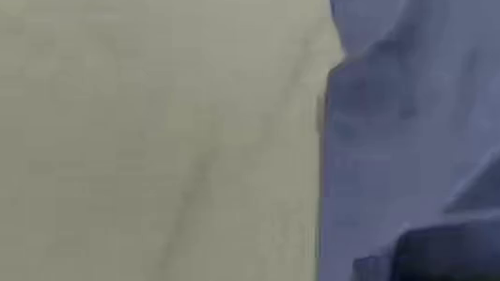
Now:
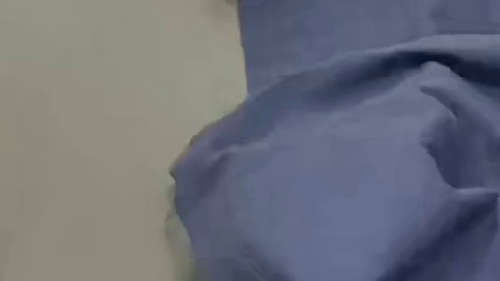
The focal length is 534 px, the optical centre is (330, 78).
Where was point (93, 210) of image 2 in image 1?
[248, 32]
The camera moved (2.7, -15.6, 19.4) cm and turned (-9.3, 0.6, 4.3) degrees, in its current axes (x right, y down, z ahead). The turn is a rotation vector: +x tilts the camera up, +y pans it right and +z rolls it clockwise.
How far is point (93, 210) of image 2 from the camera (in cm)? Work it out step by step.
Same point in image 1: (248, 32)
Lens distortion: too large to triangulate
Depth ≈ 21.2 cm
